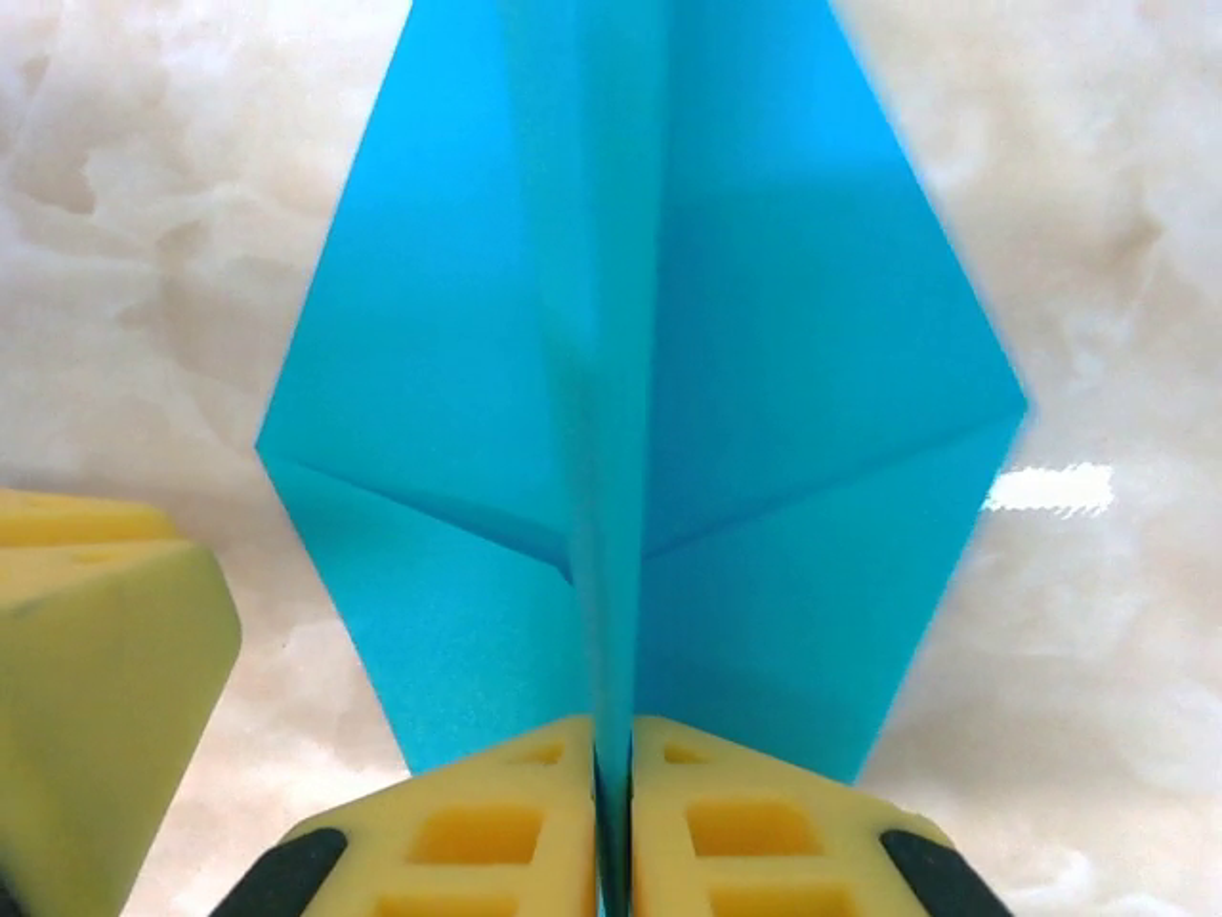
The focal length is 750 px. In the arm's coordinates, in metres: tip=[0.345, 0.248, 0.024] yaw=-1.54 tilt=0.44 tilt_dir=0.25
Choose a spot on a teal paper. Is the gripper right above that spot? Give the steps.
Teal paper: at (646, 342)
Spot straight below the gripper: (627, 706)
Gap right in the image ~ 0.003 m
Gap up in the image ~ 0.052 m
Image right, in the arm's axes = (cos(yaw), sin(yaw)) = (cos(-1.54), sin(-1.54)) = (0.031, -1.000)
Image up, in the arm's axes = (-sin(yaw), cos(yaw)) = (1.000, 0.031)
Move = gap right * image right + gap up * image up = 0.003 * (0.031, -1.000) + 0.052 * (1.000, 0.031) = (0.052, -0.001) m
Target = tip + move = (0.345, 0.248) + (0.052, -0.001) = (0.397, 0.247) m
Distance to move = sqrt(0.052**2 + (-0.001)**2) = 0.052 m
Lined up (within 0.02 m)? 0.052 >= 0.02, so no
